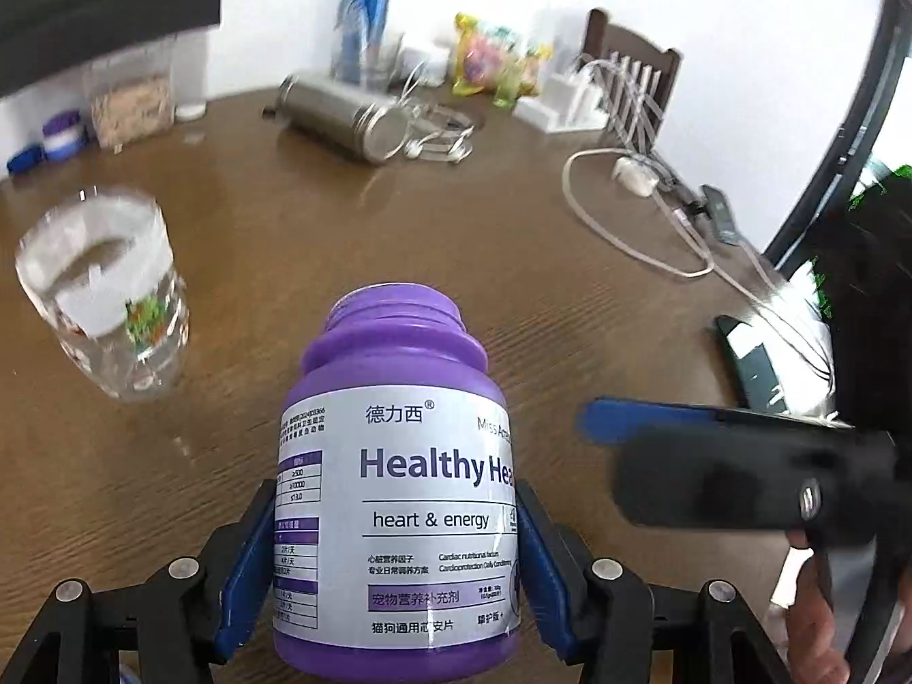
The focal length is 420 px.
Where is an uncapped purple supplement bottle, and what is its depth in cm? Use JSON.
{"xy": [397, 489], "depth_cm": 7.6}
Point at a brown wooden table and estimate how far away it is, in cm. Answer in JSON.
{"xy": [465, 251], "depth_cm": 29.4}
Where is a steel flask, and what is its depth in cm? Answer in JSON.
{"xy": [342, 118], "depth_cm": 32.7}
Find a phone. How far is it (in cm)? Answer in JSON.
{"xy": [751, 359], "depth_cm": 26.8}
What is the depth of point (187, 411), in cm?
19.2
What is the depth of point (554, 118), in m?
0.493
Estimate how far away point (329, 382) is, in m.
0.089
